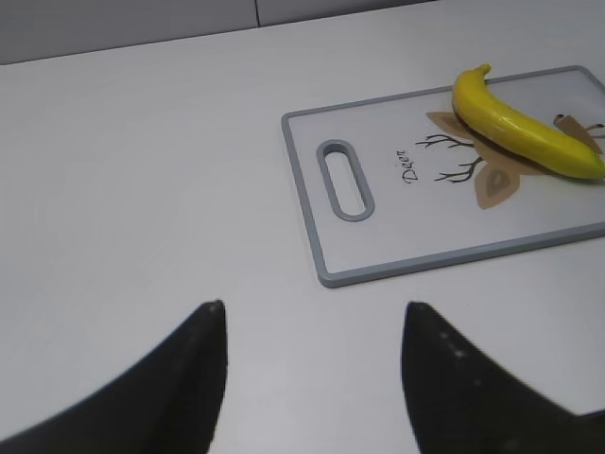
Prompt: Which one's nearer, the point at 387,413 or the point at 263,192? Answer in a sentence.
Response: Of the point at 387,413 and the point at 263,192, the shallower in depth is the point at 387,413.

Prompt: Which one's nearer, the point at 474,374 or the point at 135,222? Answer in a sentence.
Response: Of the point at 474,374 and the point at 135,222, the shallower in depth is the point at 474,374.

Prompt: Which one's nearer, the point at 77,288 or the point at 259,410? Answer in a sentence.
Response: Of the point at 77,288 and the point at 259,410, the shallower in depth is the point at 259,410.

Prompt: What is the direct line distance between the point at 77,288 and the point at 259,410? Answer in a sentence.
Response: The direct distance between the point at 77,288 and the point at 259,410 works out to 192mm.

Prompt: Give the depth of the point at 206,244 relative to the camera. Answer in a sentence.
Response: In camera coordinates, the point at 206,244 has a depth of 419mm.

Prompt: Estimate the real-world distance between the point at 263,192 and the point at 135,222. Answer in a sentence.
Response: The point at 135,222 lies at a distance from the point at 263,192 of about 124mm.

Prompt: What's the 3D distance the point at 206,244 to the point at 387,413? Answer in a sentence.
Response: Measured in 3D, the distance from the point at 206,244 to the point at 387,413 is 207mm.

